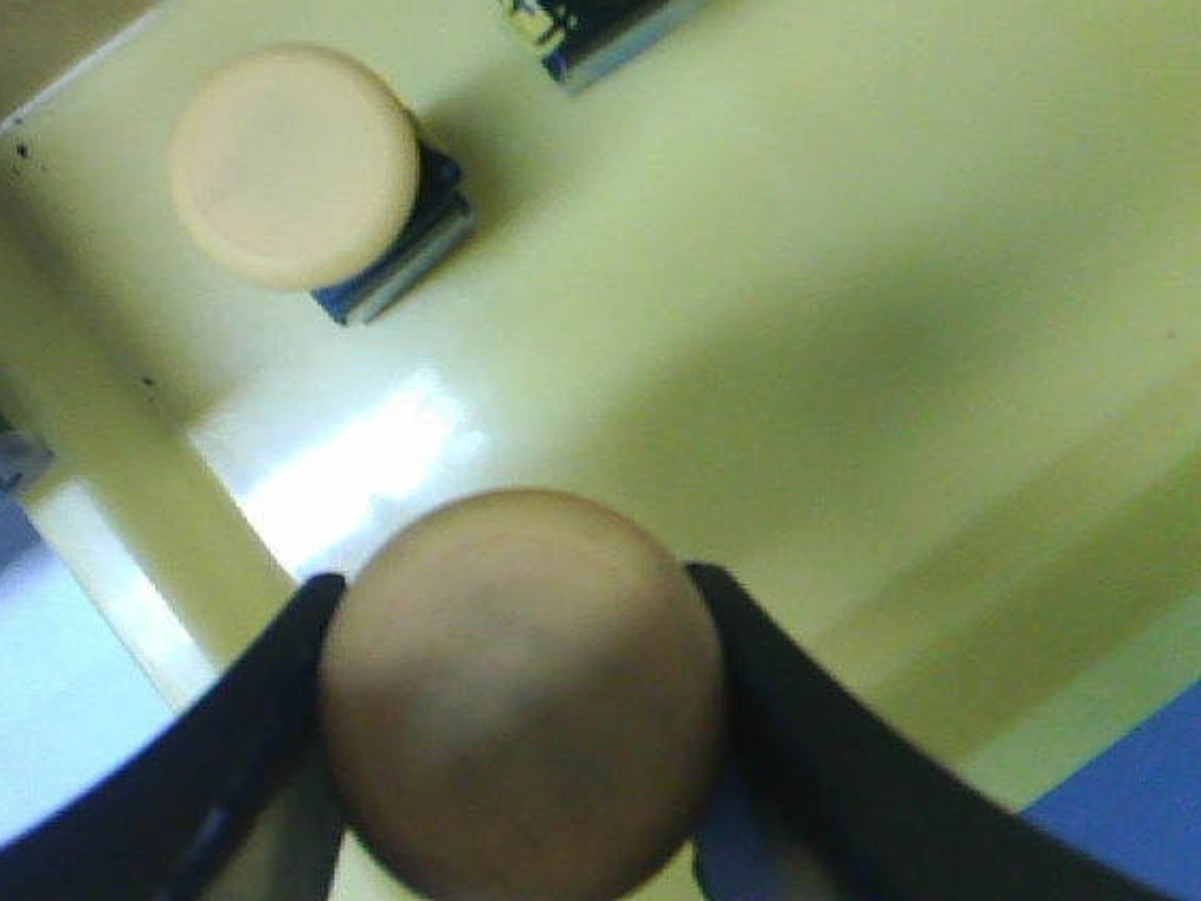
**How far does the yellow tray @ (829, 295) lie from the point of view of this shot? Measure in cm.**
23.0 centimetres

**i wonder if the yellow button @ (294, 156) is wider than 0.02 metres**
yes

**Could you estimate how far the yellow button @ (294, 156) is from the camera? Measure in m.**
0.158 metres

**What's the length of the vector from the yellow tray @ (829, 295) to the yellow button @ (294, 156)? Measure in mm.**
126 millimetres

